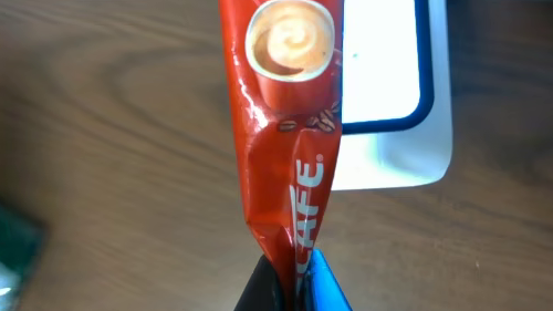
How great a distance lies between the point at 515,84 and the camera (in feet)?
0.72

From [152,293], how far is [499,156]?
256 millimetres

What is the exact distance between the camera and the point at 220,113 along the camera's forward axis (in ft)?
0.91

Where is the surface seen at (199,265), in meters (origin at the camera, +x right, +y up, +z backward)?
(-0.055, -0.079, -0.261)

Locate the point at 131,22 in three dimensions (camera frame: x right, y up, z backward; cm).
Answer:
(-12.9, 11.8, -31.8)

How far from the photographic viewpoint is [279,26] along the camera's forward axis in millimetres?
69

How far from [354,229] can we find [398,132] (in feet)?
0.28

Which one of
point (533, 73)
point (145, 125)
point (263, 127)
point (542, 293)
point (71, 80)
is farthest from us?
point (71, 80)

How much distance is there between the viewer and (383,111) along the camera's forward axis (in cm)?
17.3

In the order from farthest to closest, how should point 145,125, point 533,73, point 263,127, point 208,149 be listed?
1. point 145,125
2. point 208,149
3. point 533,73
4. point 263,127

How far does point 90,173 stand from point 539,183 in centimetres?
32.6

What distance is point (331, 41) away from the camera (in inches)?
2.76

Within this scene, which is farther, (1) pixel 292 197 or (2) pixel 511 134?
(2) pixel 511 134

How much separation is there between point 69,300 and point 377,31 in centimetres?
30.0

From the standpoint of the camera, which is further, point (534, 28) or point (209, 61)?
point (209, 61)

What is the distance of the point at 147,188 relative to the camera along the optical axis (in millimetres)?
284

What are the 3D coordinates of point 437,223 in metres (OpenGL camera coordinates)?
(0.100, -0.042, -0.220)

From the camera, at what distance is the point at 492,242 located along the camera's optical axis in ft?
0.69

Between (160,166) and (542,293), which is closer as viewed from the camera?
(542,293)

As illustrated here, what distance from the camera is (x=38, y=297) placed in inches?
11.71

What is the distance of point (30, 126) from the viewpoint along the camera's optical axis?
1.090 feet

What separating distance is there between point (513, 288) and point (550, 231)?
0.127ft

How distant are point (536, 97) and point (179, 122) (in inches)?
9.76
